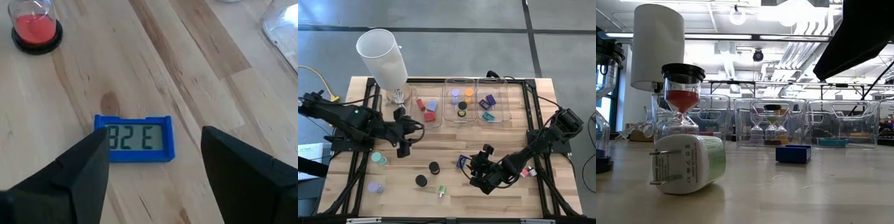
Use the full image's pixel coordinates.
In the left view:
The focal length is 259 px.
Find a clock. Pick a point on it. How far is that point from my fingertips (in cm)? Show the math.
Where the fingertips would meet: at (160, 135), depth ~ 10.9 cm
Clock: at (136, 138), depth ~ 20.3 cm
Forward = object depth - fingertip depth = 20.3 - 10.9 = 9.4 cm
Right of the fingertips ~ -1.0 cm
Down from the fingertips ~ 1.8 cm
Total distance = sqrt(forward**2 + right**2 + down**2) = sqrt(9.4**2 + (-1.0)**2 + 1.8**2) = 9.6 cm
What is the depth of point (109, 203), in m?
0.19
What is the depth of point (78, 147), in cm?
8.3
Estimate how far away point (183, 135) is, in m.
0.22
